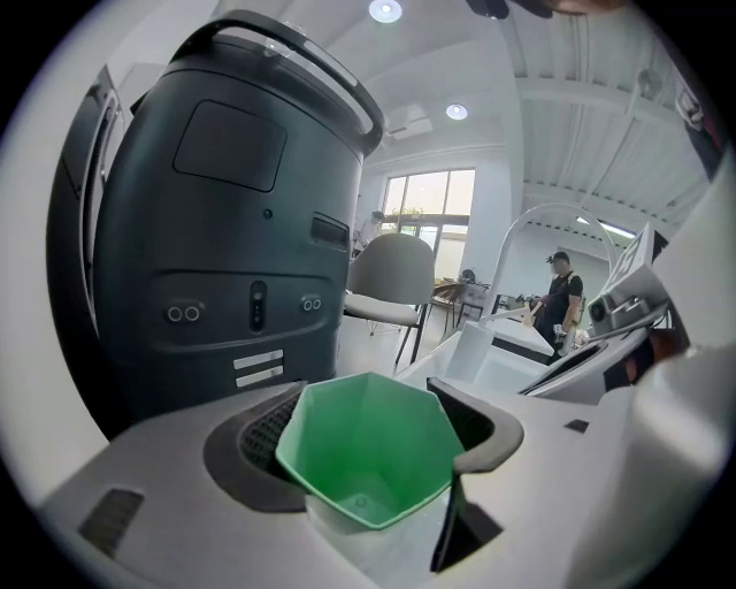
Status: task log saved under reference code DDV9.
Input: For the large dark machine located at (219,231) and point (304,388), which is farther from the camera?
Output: The more distant is the large dark machine located at (219,231).
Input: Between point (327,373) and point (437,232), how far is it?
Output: Straight line: 535.4 centimeters.
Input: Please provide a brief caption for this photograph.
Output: Wrist-camera view of a bright indoor workspace
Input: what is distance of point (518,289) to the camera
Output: Roughly 341.3 centimeters.
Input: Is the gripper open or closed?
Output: Open, with the jaws apart
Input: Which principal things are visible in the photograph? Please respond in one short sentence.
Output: The photograph shows a green angular container, a large dark machine, a chair, a window, ceiling lights and a person in dark clothing.
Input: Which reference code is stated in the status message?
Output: DDV9
